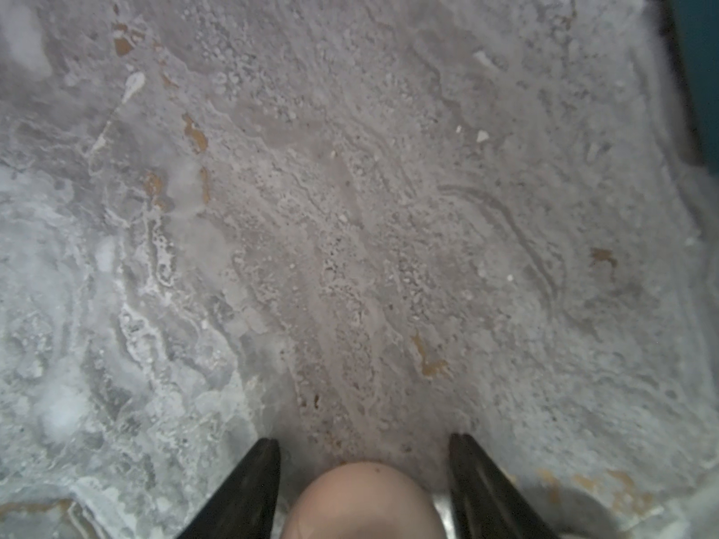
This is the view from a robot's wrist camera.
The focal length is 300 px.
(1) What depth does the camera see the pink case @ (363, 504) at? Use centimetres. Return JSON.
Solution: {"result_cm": 8}
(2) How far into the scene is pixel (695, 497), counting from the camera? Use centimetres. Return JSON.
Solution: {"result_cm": 9}
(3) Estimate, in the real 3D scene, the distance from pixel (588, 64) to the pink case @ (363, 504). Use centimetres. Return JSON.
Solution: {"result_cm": 13}
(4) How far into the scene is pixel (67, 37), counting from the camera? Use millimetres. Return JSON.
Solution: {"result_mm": 95}
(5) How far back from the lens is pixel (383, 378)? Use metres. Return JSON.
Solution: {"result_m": 0.09}
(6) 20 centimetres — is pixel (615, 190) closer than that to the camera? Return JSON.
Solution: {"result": true}
